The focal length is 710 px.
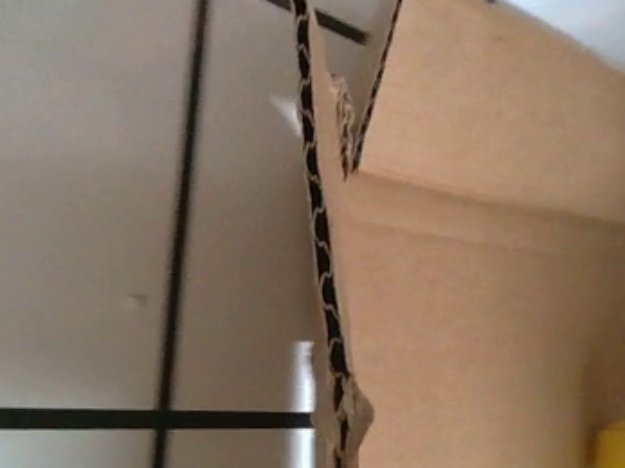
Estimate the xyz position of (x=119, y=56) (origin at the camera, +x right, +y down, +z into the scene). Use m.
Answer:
(-0.039, -0.036, 0.148)

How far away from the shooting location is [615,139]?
0.791ft

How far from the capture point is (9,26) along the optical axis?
13.5cm

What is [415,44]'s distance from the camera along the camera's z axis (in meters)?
0.18

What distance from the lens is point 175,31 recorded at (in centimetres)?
15.7

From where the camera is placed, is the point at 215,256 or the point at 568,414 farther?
the point at 568,414

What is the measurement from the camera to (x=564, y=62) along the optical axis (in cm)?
21.6

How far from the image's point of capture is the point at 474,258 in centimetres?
21.2

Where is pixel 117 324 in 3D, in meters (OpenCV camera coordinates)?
(-0.039, 0.018, 0.143)

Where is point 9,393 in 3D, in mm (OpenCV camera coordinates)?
(-55, 29, 129)

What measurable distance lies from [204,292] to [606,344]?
16.8 centimetres

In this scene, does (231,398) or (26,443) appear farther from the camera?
(231,398)

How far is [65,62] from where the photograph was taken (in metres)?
0.14

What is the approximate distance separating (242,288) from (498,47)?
9.9 centimetres

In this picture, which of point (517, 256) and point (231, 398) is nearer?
point (231, 398)

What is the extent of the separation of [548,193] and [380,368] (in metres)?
0.09

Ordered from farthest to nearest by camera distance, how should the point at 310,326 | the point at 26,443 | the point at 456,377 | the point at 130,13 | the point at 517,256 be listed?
the point at 517,256 → the point at 456,377 → the point at 310,326 → the point at 130,13 → the point at 26,443

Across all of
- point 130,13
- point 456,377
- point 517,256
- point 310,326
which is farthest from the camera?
point 517,256

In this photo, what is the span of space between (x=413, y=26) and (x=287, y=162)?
0.155ft

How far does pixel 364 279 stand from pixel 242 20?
0.228 ft

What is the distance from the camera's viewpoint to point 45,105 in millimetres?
138

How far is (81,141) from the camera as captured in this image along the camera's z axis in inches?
5.58
